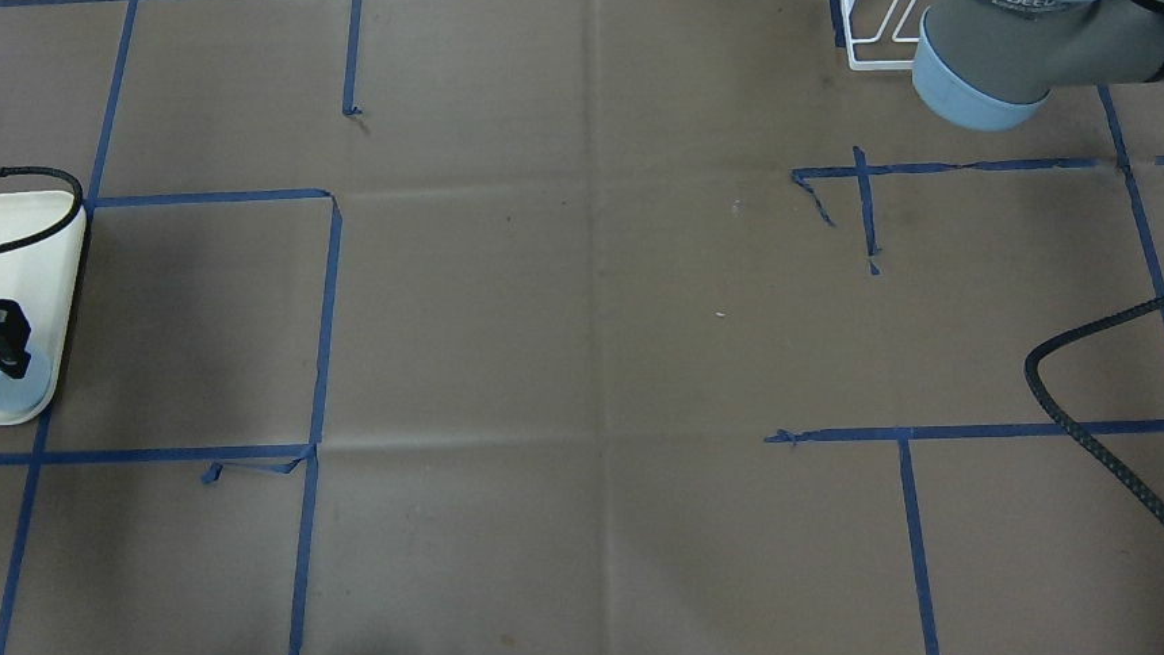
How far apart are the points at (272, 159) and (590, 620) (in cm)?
50.7
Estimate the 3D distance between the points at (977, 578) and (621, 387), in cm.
31.0
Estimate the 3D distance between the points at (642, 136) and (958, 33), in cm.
41.5
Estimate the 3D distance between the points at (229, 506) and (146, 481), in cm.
7.8
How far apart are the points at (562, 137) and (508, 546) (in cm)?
37.0
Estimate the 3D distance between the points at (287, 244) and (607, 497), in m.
0.370
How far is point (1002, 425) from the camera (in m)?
0.773
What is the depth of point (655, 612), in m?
0.725
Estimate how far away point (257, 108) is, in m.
0.941
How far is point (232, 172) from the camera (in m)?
0.909
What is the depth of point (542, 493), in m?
0.771
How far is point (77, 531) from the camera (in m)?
0.781
